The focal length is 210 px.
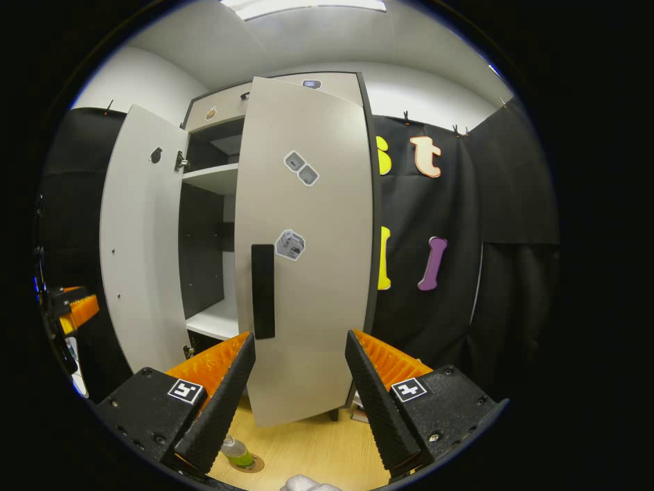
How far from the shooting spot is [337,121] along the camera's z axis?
14.50 inches

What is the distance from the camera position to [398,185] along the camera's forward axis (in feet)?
3.066

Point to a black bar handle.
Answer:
[262,290]

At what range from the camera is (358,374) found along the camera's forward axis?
10.5 cm

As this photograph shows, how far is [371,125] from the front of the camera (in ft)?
1.271

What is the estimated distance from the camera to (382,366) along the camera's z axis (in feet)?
0.314

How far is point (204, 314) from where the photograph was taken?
21.21 inches

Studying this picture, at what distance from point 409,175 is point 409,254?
444 mm

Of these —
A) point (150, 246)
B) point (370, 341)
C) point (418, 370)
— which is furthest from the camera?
point (150, 246)

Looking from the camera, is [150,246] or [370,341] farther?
[150,246]

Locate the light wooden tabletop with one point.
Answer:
(321, 447)

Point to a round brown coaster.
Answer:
[255, 467]

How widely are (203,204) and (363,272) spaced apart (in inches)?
21.22

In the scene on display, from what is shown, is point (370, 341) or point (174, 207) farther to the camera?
point (174, 207)

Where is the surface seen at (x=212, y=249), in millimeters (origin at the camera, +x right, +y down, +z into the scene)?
(-388, 9, 642)

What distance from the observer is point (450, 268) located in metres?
0.928

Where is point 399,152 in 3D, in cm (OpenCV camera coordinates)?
(39.6, -54.9, 93.2)

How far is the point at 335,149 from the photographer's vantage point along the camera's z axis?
1.221 ft

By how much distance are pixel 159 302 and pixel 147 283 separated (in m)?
0.073

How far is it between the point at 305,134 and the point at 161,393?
43.1 cm
